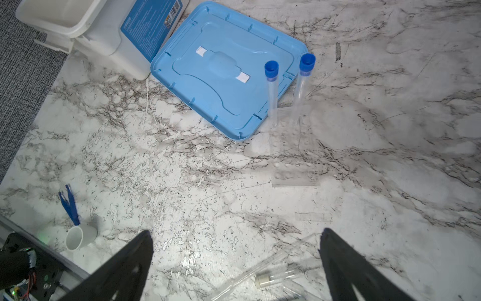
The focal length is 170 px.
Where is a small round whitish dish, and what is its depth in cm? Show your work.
Location: (82, 233)
Edges: (74, 225), (84, 245)
Apparent span = sqrt((84 - 74)^2 + (245 - 225)^2) = 22 px
Physical span ≈ 4.6 cm
Distance = focal length * physical span / apparent span = 170 * 4.6 / 22 = 35.5 cm
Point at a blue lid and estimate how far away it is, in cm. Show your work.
Location: (208, 64)
Edges: (193, 109), (261, 22)
Apparent span = sqrt((261 - 193)^2 + (109 - 22)^2) = 110 px
Physical span ≈ 24.9 cm
Distance = focal length * physical span / apparent span = 170 * 24.9 / 110 = 38.5 cm
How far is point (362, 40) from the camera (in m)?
0.340
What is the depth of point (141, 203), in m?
0.364
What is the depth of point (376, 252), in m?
0.252
